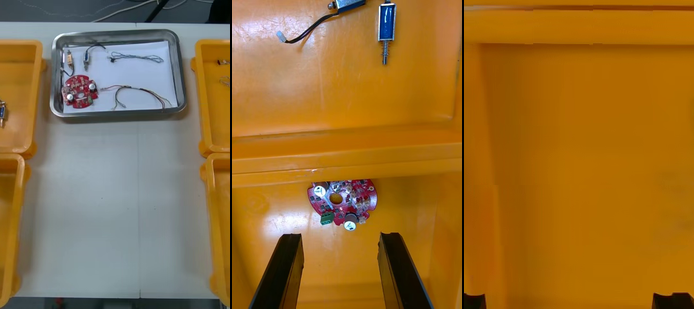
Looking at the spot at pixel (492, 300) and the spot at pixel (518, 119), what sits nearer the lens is the spot at pixel (518, 119).
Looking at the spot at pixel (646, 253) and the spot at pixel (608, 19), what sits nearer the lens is the spot at pixel (608, 19).
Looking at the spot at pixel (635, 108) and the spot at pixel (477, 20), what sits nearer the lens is the spot at pixel (477, 20).
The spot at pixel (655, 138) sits 25.6cm from the camera.
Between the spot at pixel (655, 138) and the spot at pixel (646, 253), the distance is 9.9cm.
